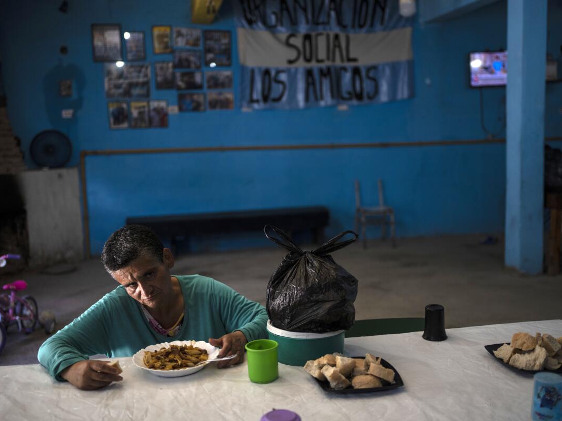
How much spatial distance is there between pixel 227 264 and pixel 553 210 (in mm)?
3354

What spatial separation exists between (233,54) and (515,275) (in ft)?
13.4

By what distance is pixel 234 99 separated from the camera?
6.70 meters

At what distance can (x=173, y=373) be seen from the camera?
1511mm

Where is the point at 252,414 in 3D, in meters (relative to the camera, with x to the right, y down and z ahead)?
(-0.07, 0.49, 1.31)

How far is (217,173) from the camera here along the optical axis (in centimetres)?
679

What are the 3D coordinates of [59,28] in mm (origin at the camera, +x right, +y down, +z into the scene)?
(-2537, -2094, 6276)

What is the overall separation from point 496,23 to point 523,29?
2.41 metres

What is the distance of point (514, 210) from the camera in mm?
5199

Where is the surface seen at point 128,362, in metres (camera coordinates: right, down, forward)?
(-0.46, 0.46, 1.66)

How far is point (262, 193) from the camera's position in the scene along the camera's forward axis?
22.7ft

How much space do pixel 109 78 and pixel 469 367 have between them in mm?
5821

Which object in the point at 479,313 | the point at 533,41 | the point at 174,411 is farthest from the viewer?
the point at 533,41

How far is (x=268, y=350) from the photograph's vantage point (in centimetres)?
145

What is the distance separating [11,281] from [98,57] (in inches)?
106

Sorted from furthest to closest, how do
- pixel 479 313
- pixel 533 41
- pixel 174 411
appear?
pixel 533 41, pixel 479 313, pixel 174 411

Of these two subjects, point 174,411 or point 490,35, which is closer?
point 174,411

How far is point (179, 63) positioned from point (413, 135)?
10.3ft

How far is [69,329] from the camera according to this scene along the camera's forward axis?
1.71 meters

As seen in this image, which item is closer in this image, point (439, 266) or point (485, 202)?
point (439, 266)

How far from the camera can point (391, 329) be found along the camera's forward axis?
204 cm

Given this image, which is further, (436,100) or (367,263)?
(436,100)

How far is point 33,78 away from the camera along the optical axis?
626 centimetres
